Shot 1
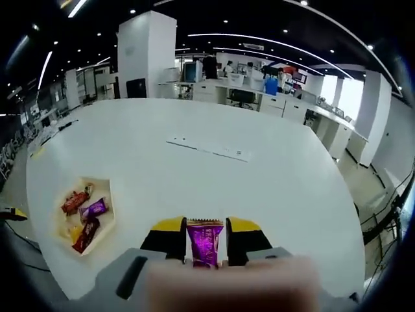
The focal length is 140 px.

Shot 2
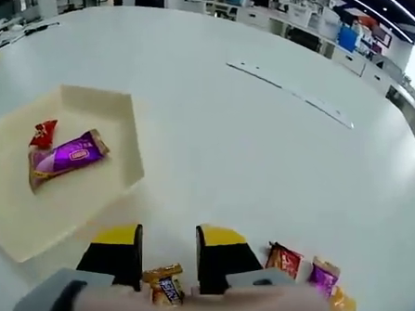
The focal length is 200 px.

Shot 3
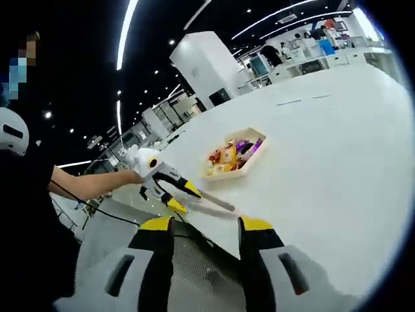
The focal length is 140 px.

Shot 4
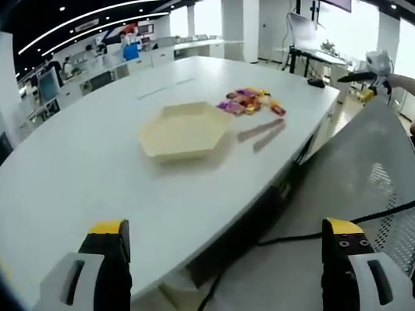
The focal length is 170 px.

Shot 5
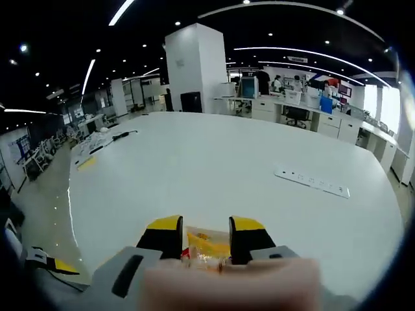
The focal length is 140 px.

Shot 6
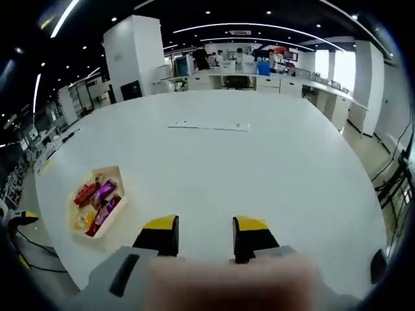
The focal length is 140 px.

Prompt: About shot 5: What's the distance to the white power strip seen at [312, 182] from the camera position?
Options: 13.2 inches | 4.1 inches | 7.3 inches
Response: 13.2 inches

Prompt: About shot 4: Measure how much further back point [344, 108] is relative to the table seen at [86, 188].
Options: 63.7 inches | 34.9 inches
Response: 63.7 inches

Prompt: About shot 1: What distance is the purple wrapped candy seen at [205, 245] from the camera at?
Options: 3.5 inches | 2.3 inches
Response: 3.5 inches

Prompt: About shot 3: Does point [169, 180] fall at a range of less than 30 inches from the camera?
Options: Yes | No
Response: Yes

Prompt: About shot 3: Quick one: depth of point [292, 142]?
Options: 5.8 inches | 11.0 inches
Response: 11.0 inches

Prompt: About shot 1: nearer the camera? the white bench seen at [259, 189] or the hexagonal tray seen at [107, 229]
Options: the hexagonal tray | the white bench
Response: the hexagonal tray

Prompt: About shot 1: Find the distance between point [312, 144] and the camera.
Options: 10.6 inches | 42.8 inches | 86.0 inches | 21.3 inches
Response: 21.3 inches

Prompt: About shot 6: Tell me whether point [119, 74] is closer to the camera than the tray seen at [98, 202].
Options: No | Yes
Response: No

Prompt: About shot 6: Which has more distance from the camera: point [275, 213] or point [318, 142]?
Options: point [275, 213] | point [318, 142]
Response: point [318, 142]

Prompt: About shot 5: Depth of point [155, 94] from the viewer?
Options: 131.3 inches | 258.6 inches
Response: 258.6 inches

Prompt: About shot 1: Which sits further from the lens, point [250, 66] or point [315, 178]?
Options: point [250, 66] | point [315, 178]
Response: point [250, 66]

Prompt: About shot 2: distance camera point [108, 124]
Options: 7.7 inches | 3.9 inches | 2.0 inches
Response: 7.7 inches

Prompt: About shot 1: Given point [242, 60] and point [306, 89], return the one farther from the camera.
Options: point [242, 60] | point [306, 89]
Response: point [242, 60]

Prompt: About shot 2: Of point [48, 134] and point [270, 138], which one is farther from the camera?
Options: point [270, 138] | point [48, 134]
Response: point [270, 138]

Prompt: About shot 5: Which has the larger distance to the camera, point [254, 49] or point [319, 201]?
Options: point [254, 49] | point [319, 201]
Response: point [254, 49]

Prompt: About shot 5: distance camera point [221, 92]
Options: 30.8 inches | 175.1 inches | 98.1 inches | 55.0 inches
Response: 98.1 inches

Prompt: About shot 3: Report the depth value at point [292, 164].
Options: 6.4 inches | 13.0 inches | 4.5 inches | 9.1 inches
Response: 9.1 inches

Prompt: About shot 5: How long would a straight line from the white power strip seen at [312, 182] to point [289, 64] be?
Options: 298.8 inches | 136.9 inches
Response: 298.8 inches

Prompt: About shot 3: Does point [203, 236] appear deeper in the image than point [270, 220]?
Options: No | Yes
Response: Yes

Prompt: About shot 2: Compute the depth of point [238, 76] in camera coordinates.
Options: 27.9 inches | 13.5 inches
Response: 13.5 inches

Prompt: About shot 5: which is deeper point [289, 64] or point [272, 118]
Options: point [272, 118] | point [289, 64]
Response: point [289, 64]

